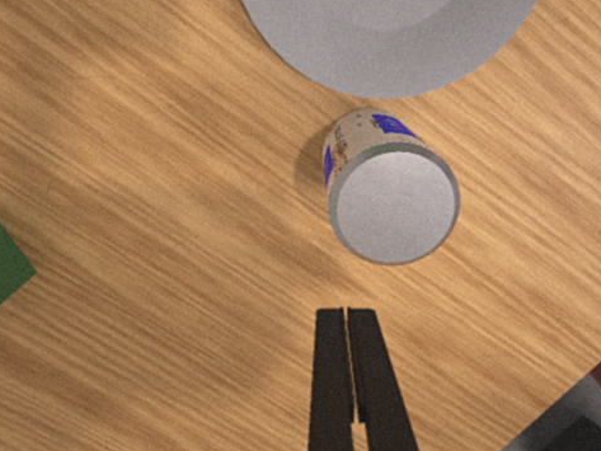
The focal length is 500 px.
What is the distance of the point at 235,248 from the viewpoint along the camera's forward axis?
389 millimetres

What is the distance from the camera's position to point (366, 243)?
25.3cm

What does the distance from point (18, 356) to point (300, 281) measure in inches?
9.92

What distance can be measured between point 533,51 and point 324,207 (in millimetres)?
178

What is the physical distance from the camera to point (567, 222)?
37.7 cm

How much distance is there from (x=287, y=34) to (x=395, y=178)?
13.7 cm

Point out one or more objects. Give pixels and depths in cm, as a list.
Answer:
- can [386,189]: 24.2 cm

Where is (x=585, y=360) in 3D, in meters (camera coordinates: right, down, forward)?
(0.239, 0.113, 0.421)

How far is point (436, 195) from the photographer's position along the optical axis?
9.57 inches

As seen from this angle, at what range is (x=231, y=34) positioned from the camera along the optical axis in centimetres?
33.2

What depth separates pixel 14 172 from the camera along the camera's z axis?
14.55 inches

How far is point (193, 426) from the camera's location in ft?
1.49

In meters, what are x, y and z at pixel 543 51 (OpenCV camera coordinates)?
(0.163, -0.117, 0.332)

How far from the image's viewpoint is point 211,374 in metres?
0.43
